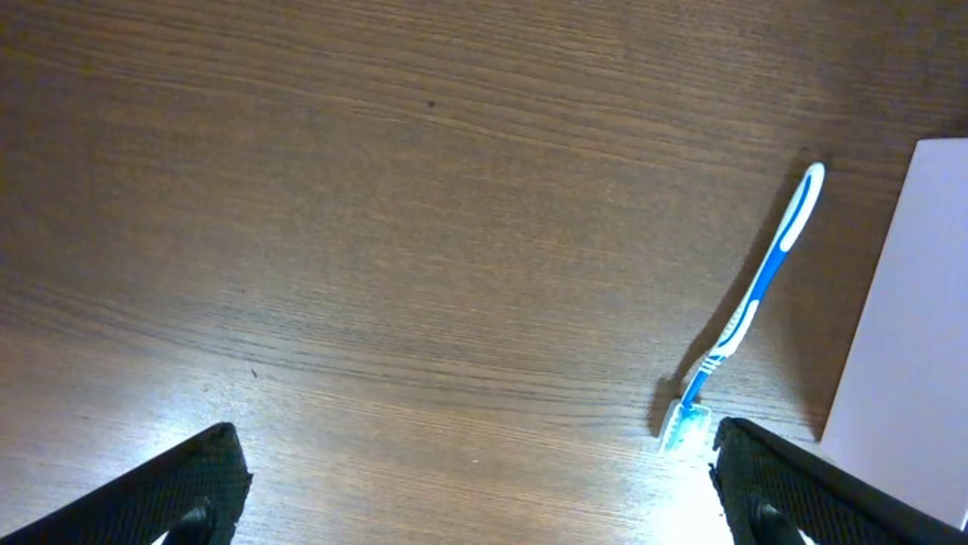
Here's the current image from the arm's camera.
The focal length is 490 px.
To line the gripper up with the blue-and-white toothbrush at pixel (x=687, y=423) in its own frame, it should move 0.126 m right and 0.145 m down.
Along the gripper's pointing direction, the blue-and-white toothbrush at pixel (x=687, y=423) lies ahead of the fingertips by 0.163 m.
